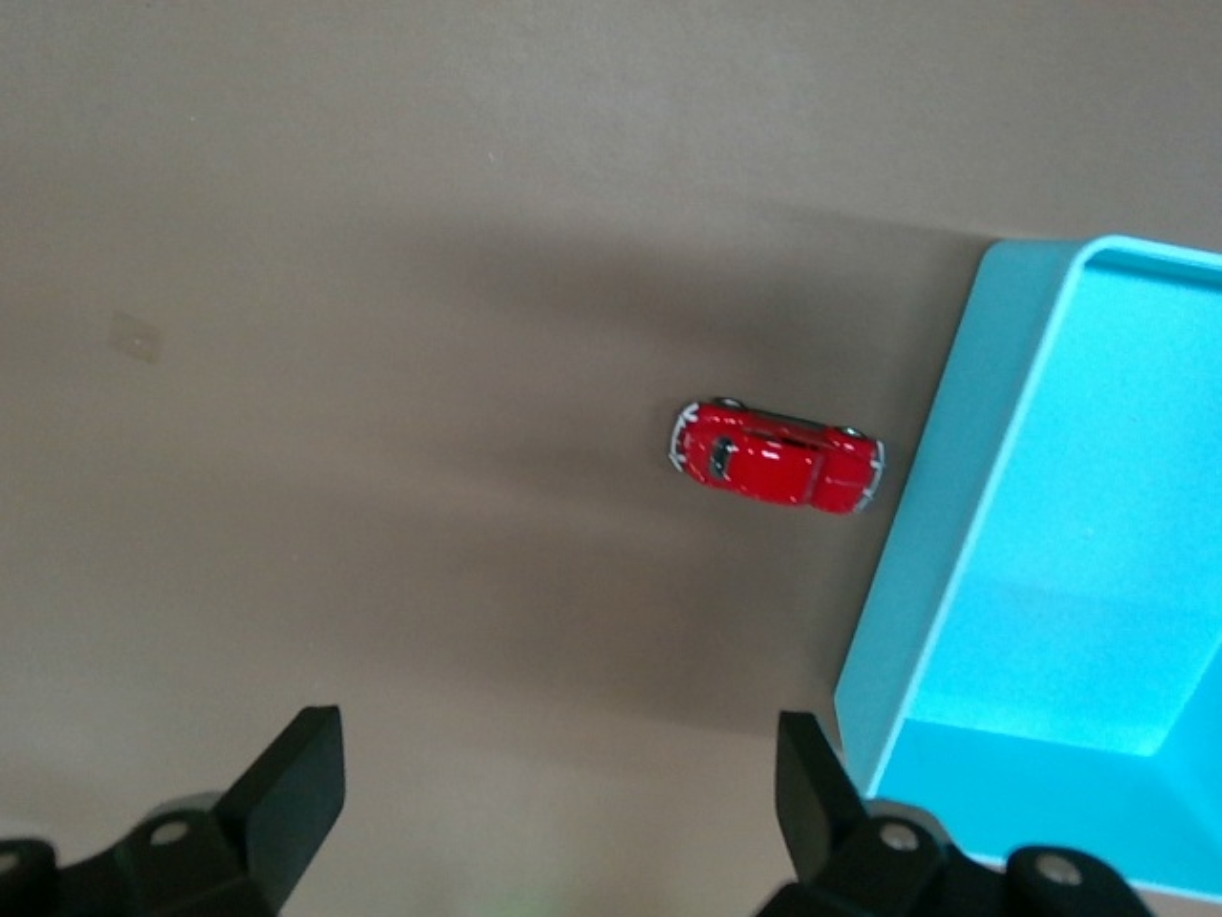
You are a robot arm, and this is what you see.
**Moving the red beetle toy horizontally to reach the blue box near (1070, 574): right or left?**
right

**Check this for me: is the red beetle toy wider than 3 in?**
No.

